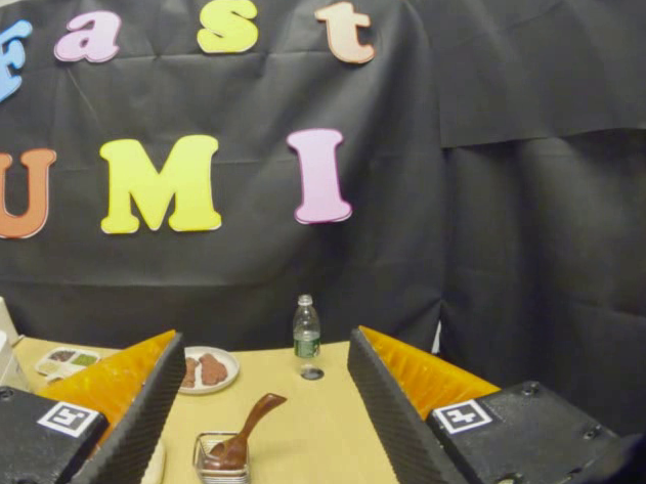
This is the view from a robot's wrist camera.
Q1. Judging from the image, how far is the wooden spoon at <248, 431> from pixel <286, 34>?
A1. I'd say 1.158 m.

Q2. Depth estimate for pixel <526, 251>, please.
A2. I'd estimate 0.788 m.

Q3. The wooden spoon at <248, 431> — depth?
A3. Depth: 0.403 m.

Q4. Can you tell how far pixel <214, 18> is from the camera?
A4. Approximately 0.767 m.

Q5. Find the distance between pixel <367, 40> and the camera.
A5. About 0.919 m from the camera.

Q6. Say how far pixel <326, 116> is from pixel <367, 40>.
A6. Roughly 0.375 m.

